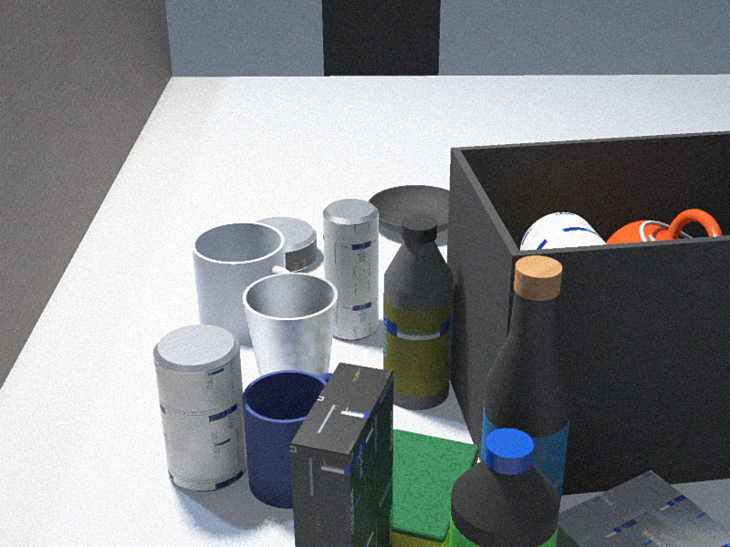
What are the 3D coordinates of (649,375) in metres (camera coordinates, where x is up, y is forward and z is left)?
(-0.076, 0.772, -0.213)

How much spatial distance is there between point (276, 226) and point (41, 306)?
10.62 inches

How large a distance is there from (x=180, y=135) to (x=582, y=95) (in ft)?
2.107

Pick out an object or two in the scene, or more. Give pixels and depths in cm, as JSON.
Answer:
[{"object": "can", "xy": [202, 407], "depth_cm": 78.0}, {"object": "bowl", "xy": [411, 204], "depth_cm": 127.7}]

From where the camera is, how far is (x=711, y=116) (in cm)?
156.6

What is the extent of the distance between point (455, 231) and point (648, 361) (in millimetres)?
205

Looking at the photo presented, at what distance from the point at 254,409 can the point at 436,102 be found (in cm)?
91.6

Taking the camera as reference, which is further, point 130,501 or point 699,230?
point 699,230

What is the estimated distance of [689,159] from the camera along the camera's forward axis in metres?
0.909

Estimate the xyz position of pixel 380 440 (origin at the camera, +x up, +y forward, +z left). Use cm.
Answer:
(-10.7, 65.9, -1.0)

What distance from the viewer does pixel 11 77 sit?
98.2 cm

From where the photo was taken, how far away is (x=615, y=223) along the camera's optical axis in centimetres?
93.0

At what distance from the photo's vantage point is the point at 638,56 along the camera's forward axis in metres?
3.972

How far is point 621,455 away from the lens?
2.646ft

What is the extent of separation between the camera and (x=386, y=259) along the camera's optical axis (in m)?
1.169

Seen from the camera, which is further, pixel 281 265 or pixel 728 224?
pixel 281 265

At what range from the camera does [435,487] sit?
77.4cm

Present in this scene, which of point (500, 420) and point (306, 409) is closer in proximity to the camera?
point (500, 420)
